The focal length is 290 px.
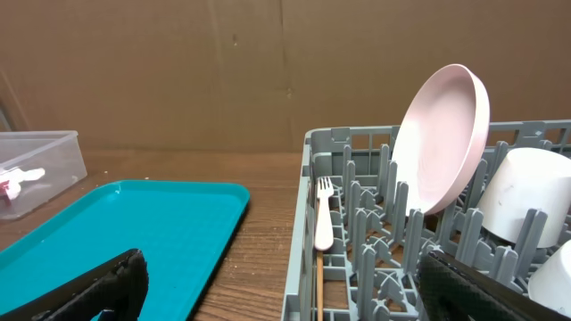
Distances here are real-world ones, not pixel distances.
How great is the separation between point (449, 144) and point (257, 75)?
15.41 inches

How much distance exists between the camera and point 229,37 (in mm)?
577

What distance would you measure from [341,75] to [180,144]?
0.422 m

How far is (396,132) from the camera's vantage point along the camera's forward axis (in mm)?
435

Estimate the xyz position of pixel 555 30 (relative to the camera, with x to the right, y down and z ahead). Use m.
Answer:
(0.430, -0.203, 0.454)

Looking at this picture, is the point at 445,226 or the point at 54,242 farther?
the point at 54,242

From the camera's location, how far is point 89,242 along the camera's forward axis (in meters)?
0.412

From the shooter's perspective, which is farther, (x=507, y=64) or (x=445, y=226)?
(x=507, y=64)

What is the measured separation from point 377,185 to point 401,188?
12.5cm

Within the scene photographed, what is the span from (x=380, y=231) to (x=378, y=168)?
0.120m

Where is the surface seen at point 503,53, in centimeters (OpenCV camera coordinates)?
(37.0, -17.9, 48.1)

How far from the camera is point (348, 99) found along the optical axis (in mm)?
574

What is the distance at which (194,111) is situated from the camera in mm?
671

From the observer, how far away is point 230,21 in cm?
56.3

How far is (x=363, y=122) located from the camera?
0.586 m

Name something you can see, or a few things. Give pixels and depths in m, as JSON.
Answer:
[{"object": "fork", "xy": [325, 218], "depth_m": 0.367}, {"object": "wooden stick", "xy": [318, 290], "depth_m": 0.284}]

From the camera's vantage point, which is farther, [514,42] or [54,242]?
[514,42]

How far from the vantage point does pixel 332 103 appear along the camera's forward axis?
0.585 meters
